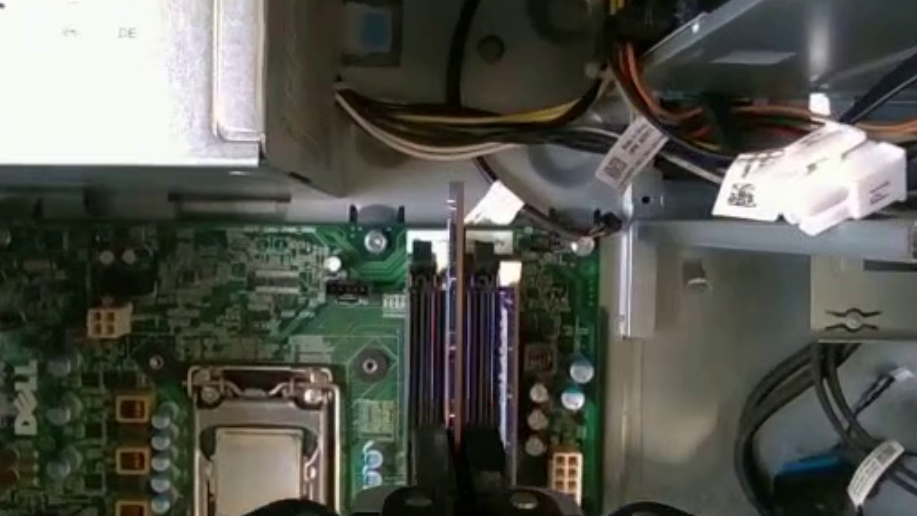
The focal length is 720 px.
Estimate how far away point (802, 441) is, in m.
0.266
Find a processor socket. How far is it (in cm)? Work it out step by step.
Location: (264, 419)
Edge pixels: (195, 450), (337, 443)
Apparent size = sqrt((337 - 195)**2 + (450 - 443)**2) = 142 px
True size ~ 4.9 cm
Distance = focal length * true size / apparent size = 720 * 4.9 / 142 = 24.8 cm
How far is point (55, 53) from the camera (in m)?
0.106
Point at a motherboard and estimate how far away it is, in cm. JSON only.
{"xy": [120, 387], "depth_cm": 24.9}
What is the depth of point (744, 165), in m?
0.155
